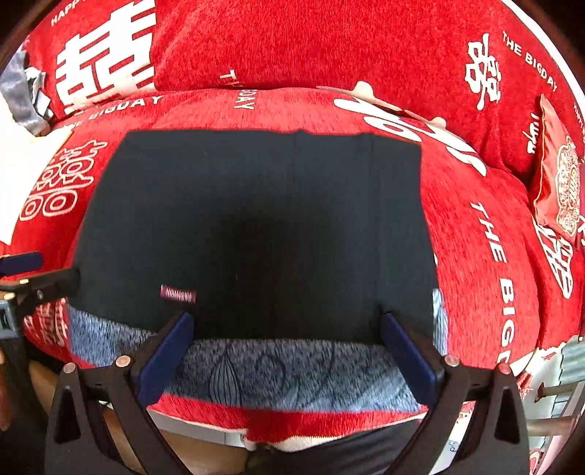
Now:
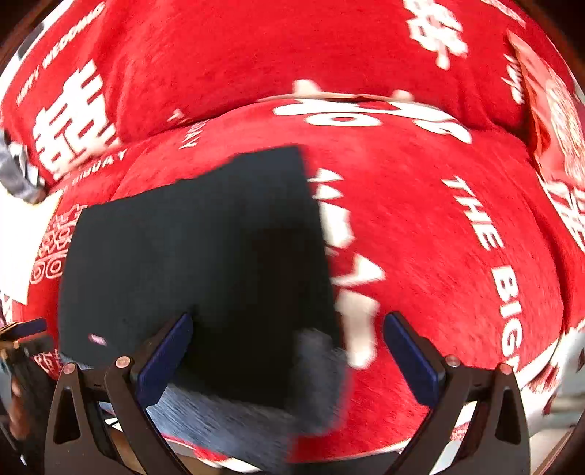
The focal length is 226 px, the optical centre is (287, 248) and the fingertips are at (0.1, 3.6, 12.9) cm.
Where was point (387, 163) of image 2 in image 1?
[431, 176]
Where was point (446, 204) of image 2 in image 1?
[472, 220]
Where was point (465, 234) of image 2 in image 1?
[484, 246]
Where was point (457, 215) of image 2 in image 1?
[480, 231]
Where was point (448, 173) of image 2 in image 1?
[472, 197]
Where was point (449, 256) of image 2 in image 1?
[475, 258]
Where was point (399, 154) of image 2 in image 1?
[439, 170]
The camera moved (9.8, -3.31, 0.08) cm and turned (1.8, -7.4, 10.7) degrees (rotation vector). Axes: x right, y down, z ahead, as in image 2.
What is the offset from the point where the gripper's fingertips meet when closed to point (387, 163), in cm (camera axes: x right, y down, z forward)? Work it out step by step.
In image 1: (431, 176)
Lens distortion: too large to triangulate
Depth by eye ≈ 24.0 cm
Right of the camera ≈ 12.0 cm
Down from the camera ≈ -10.3 cm
From the fingertips = (right, down, depth) - fingertips = (12.0, -10.3, 24.0) - (0.1, 3.6, 12.9) = (11.9, -13.9, 11.1) cm
Between the fingers? no
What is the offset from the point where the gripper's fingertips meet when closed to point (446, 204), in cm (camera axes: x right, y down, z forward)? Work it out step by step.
In image 1: (472, 220)
Lens distortion: too large to triangulate
Depth by eye ≈ 20.0 cm
Right of the camera ≈ 17.6 cm
Down from the camera ≈ -4.9 cm
From the fingertips = (right, down, depth) - fingertips = (17.6, -4.9, 20.0) - (0.1, 3.6, 12.9) = (17.5, -8.5, 7.1) cm
Between the fingers? no
